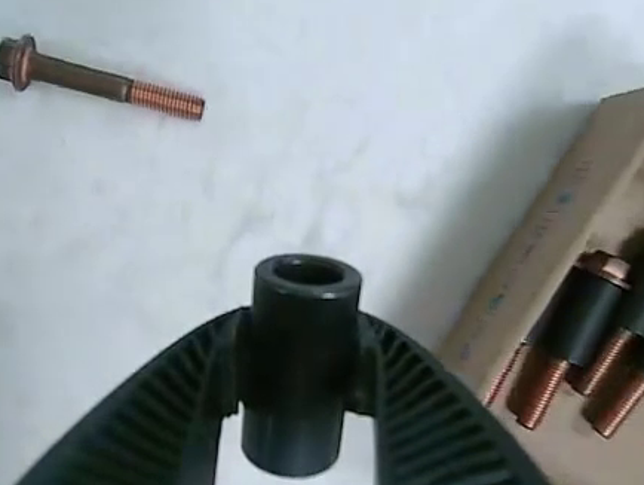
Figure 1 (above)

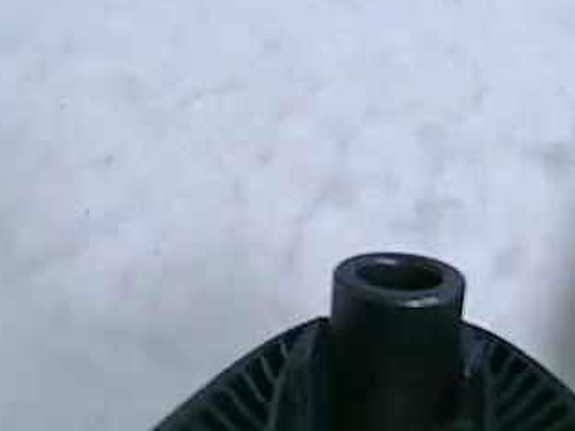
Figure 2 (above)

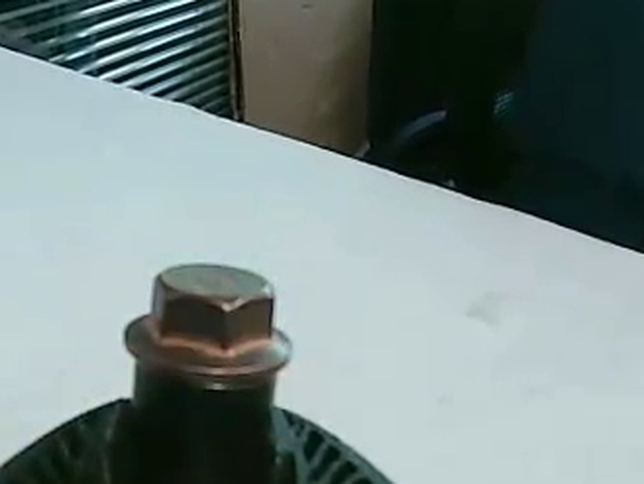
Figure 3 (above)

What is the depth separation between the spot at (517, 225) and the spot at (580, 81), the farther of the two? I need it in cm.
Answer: 24.2
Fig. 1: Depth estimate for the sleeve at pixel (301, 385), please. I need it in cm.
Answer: 12.3
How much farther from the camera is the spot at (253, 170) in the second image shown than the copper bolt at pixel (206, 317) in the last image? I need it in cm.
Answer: 10.7
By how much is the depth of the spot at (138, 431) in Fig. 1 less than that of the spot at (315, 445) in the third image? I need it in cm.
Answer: 2.6
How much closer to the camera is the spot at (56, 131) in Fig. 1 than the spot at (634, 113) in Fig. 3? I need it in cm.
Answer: 44.6
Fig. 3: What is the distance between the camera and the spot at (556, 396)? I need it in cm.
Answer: 33.3
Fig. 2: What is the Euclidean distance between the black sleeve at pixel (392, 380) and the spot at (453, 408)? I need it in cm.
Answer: 1.2
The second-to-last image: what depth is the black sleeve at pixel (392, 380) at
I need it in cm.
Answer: 11.9
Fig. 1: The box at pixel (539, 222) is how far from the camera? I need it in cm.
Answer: 24.5
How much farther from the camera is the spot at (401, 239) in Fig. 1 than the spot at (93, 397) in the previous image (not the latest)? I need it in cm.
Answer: 7.4
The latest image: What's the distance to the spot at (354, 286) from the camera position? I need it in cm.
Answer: 39.0
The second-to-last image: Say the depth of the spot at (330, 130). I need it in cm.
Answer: 22.8
